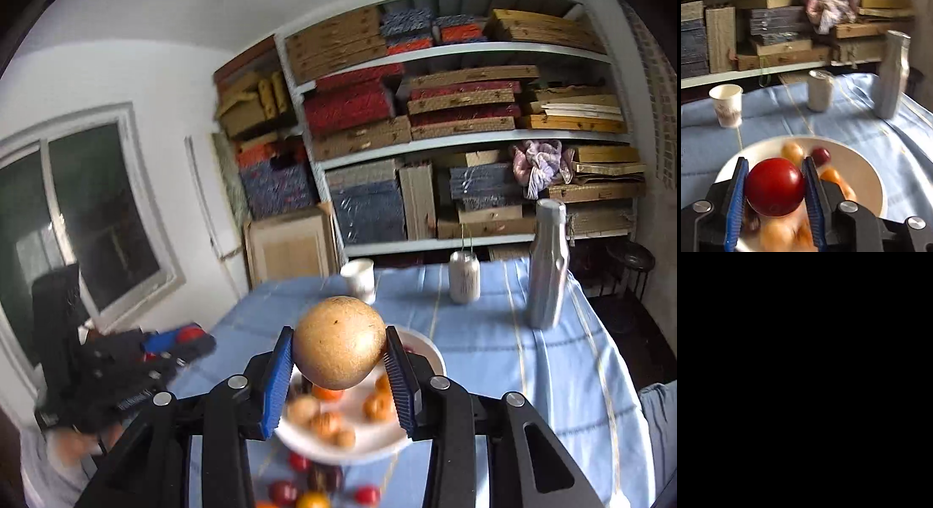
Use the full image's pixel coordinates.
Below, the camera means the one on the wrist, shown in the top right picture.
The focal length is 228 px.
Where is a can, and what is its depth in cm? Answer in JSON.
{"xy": [820, 95], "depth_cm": 53.9}
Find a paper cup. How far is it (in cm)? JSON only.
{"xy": [726, 105], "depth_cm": 48.4}
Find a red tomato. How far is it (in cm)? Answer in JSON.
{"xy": [775, 187], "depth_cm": 9.8}
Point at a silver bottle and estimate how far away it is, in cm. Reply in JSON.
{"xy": [893, 74], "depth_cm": 46.8}
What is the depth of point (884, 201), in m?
0.278
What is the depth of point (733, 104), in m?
0.492
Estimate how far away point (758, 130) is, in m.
0.510
